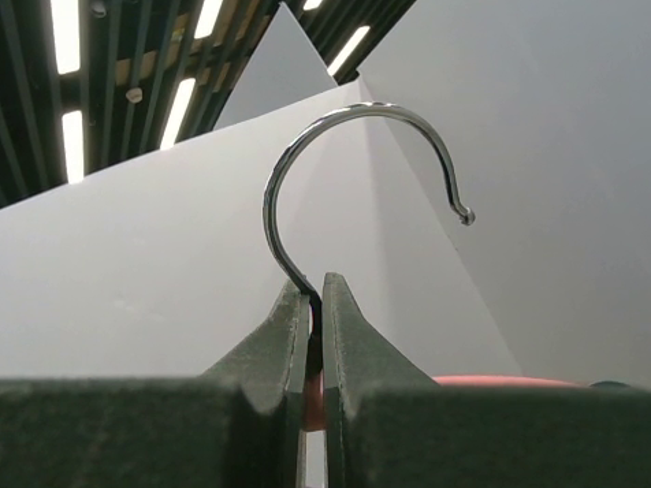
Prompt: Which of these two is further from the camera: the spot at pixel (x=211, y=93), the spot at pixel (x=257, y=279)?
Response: spot at pixel (x=211, y=93)

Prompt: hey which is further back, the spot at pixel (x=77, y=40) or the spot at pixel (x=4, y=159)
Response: spot at pixel (x=4, y=159)

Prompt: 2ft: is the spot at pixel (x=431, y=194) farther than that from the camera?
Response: Yes

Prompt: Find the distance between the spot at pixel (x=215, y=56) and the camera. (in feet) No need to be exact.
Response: 11

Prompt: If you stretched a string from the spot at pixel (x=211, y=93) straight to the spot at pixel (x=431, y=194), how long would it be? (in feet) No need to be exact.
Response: 10

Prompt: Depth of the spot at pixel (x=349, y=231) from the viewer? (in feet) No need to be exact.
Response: 4

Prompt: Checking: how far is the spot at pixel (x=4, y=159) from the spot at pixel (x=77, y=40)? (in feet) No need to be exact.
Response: 4

